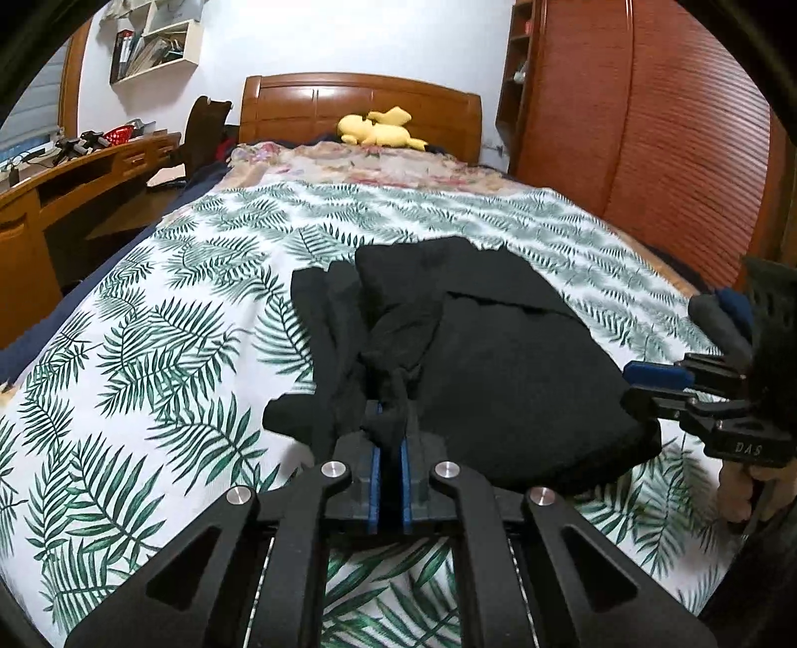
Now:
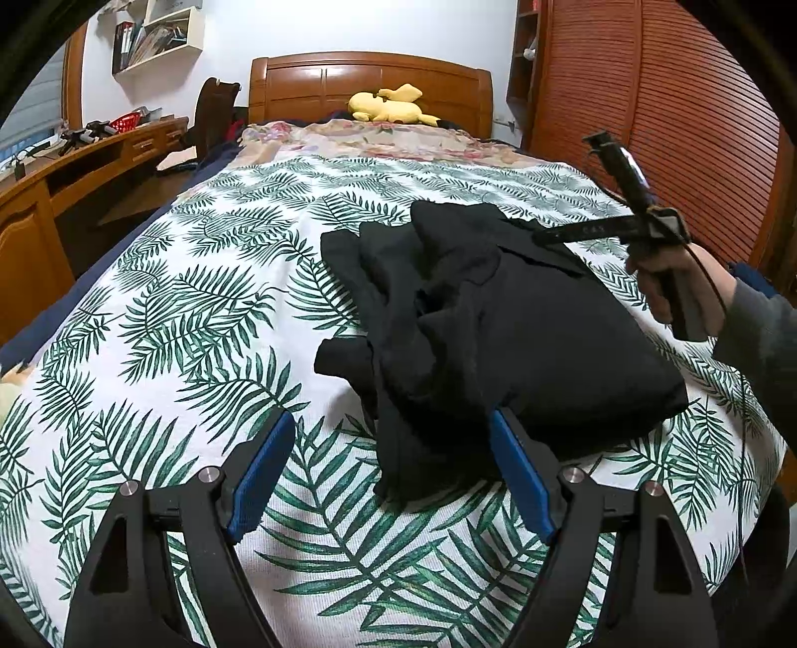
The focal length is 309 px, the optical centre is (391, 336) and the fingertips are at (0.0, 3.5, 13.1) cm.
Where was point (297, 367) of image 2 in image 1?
[256, 414]
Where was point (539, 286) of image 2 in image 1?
[490, 328]
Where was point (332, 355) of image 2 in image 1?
[278, 415]
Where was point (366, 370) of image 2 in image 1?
[309, 429]
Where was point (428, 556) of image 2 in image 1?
[368, 603]
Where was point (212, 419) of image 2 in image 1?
[178, 460]
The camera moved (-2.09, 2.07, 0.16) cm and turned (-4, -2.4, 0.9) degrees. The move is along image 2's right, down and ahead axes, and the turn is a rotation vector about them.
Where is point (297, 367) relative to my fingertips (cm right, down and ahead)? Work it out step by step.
Same point in image 1: (256, 414)
Lens distortion: too large to triangulate
Depth ≈ 20.2 cm
Right of the camera ≈ -6.4 cm
Down from the camera ≈ 2.1 cm
From the fingertips = (right, down, depth) - fingertips = (-6.4, 2.1, 20.2) - (0.0, 3.5, 13.1) = (-6.4, -1.4, 7.1) cm
Between the fingers? no
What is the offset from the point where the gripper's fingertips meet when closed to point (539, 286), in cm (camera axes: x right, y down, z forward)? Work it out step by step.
Same point in image 1: (490, 328)
Lens distortion: too large to triangulate
Depth ≈ 16.4 cm
Right of the camera ≈ 8.6 cm
Down from the camera ≈ -2.9 cm
From the fingertips = (right, down, depth) - fingertips = (8.6, -2.9, 16.4) - (0.0, 3.5, 13.1) = (8.6, -6.4, 3.3) cm
Between the fingers? no
